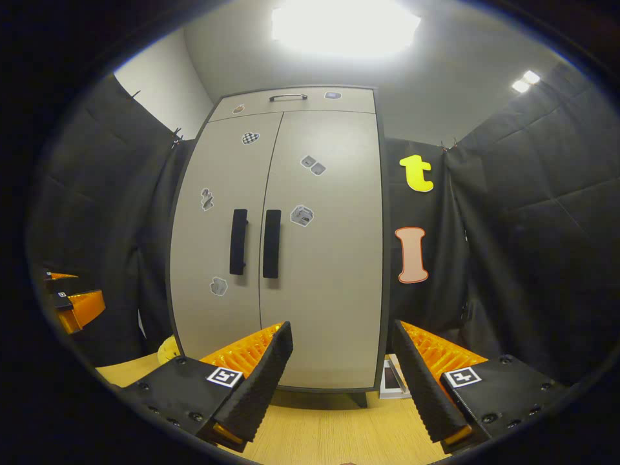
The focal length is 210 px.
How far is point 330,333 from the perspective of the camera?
14.55 inches

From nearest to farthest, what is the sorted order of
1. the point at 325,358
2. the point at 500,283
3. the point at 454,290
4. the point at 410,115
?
the point at 325,358, the point at 500,283, the point at 454,290, the point at 410,115

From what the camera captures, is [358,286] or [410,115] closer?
[358,286]

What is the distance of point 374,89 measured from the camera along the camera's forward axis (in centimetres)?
48.5

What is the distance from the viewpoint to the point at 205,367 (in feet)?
0.219

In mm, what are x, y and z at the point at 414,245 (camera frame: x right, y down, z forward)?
(524, 72, 955)

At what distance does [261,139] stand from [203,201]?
0.714ft

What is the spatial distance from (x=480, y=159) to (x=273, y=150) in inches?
37.55

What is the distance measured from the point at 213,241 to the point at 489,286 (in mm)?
1083

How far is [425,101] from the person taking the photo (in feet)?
3.465

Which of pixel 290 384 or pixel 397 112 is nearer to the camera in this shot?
pixel 290 384

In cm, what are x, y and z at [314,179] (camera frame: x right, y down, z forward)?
(0.8, -12.7, 42.6)

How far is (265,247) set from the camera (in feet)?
1.248

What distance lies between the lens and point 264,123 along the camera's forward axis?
0.477 meters

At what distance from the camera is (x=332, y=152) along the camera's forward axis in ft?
1.428

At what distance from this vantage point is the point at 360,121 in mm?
451

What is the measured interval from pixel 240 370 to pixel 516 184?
3.202ft

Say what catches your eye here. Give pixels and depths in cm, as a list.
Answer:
- pale grey double-door shoe cabinet (282, 246): 40.7 cm
